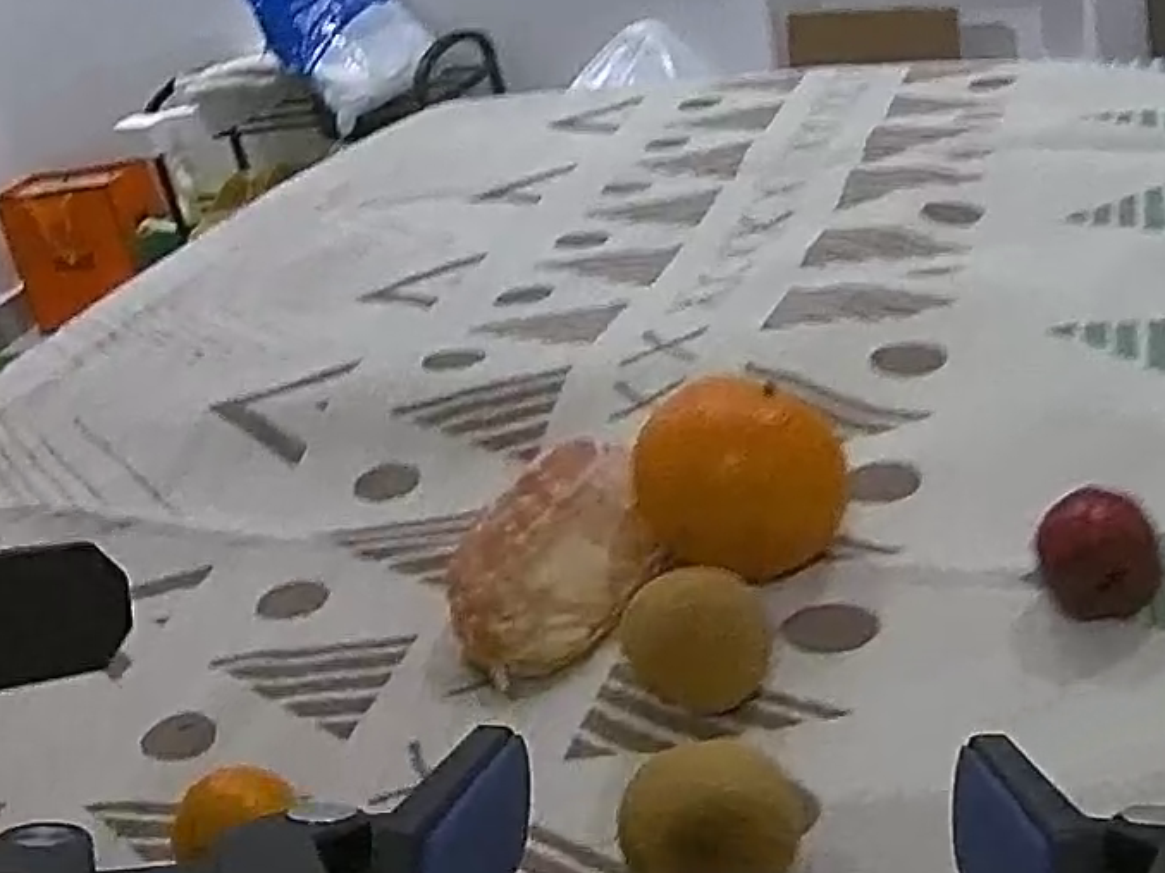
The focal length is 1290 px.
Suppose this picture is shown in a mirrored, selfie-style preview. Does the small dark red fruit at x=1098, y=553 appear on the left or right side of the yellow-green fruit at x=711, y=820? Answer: left
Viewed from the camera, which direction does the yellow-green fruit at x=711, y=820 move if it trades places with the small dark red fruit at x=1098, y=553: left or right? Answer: right
